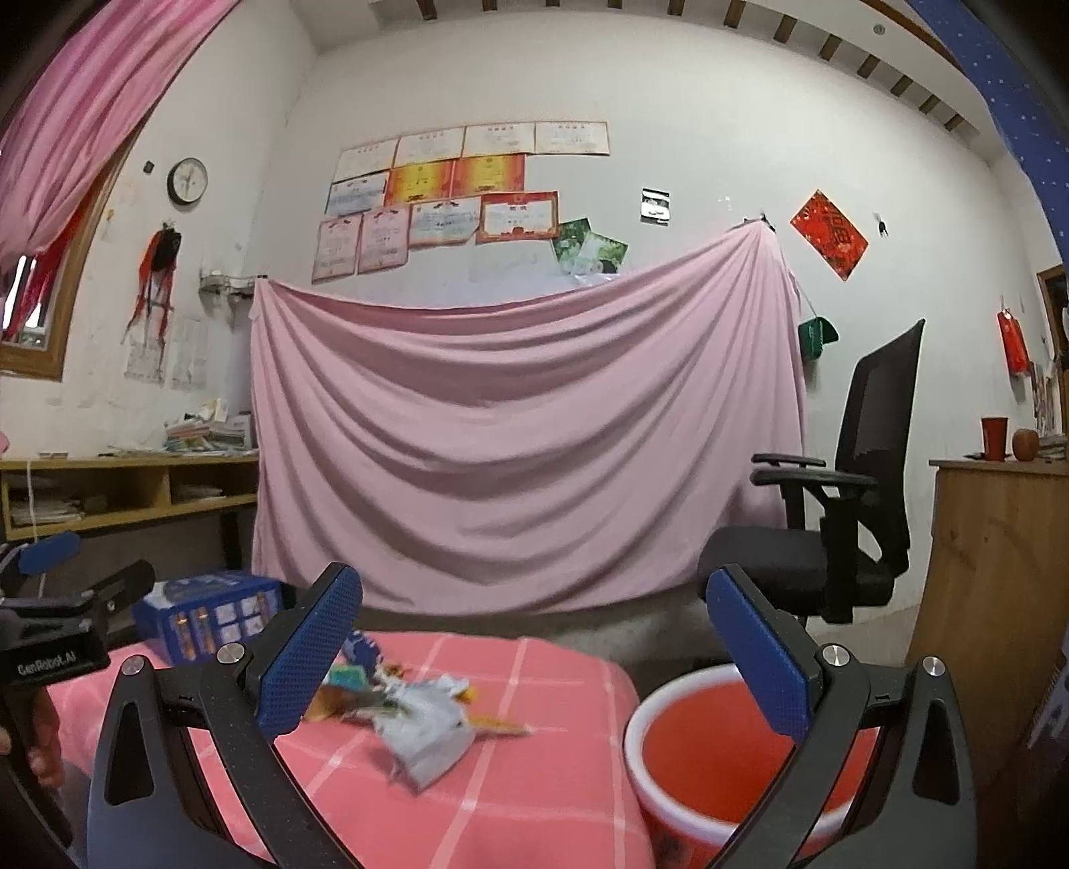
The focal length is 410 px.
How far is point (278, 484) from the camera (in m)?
1.142
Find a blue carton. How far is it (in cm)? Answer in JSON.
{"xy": [220, 599], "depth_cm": 34.0}
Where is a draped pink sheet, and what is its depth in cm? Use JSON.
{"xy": [547, 454], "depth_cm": 115.6}
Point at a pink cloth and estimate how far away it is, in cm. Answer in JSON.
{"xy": [551, 797], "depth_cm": 20.4}
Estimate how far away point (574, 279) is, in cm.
123.1
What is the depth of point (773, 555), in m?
0.716
